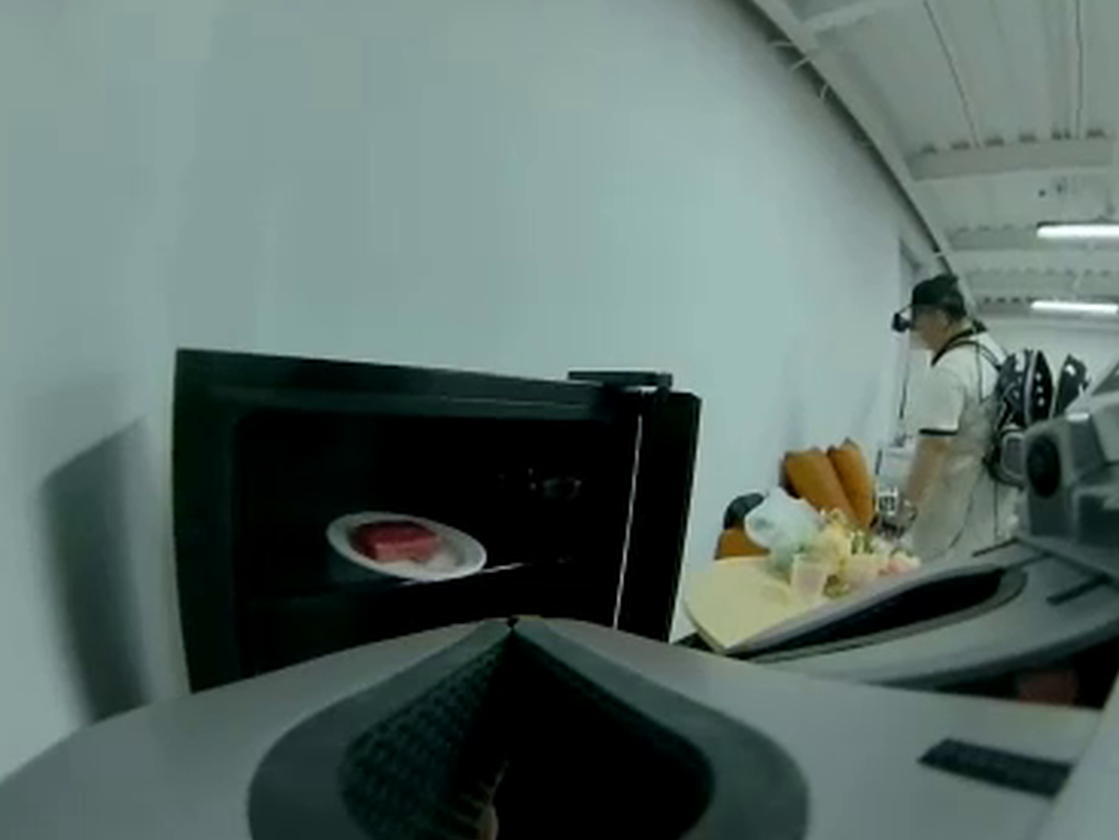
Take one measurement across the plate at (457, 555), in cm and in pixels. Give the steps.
True span ≈ 13.8 cm
Opposite edges: (325, 537), (485, 557)
Span in pixels = √((485 - 325)² + (557 - 537)²) = 161 px
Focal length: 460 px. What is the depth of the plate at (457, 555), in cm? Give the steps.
Distance from the camera = focal length · true span / span in pixels = 460 · 13.8 / 161 = 39.4 cm
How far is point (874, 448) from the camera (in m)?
2.69
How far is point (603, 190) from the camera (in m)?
1.19
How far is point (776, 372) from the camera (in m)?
1.79
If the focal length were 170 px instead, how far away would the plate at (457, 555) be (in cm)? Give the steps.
Distance from the camera = focal length · true span / span in pixels = 170 · 13.8 / 161 = 14.6 cm
